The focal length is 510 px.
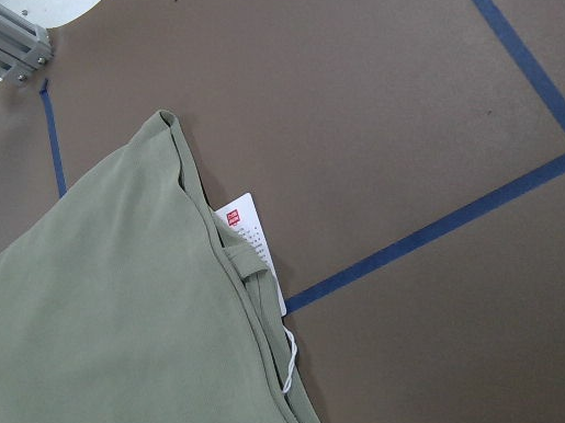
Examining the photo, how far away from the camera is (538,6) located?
320 millimetres

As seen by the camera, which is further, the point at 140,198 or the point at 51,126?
the point at 51,126

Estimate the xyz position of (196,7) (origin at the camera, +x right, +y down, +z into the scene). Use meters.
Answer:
(-0.080, -0.191, 0.477)

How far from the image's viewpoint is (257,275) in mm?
366

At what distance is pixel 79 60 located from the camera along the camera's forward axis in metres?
0.545

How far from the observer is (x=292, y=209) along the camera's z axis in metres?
0.369

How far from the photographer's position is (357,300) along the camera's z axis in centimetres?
32.7

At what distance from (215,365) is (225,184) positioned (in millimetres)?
139

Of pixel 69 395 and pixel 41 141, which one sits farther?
pixel 41 141

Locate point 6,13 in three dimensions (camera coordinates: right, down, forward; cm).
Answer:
(-27.9, -20.0, 51.9)

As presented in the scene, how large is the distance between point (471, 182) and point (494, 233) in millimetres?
36

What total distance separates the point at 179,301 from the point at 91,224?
0.444ft

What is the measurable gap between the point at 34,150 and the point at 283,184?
31.6 centimetres

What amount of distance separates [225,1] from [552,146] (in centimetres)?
30.6

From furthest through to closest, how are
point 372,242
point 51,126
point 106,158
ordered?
point 51,126 > point 106,158 > point 372,242

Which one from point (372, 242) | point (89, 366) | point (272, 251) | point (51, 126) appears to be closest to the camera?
point (372, 242)

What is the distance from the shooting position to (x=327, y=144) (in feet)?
1.210

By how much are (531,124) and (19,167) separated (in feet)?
1.636

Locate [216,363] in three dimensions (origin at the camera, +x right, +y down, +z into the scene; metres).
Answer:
(-0.047, 0.109, 0.362)

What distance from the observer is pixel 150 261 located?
423 millimetres

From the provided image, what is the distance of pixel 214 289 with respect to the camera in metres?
0.381

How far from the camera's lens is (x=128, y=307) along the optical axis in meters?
0.422
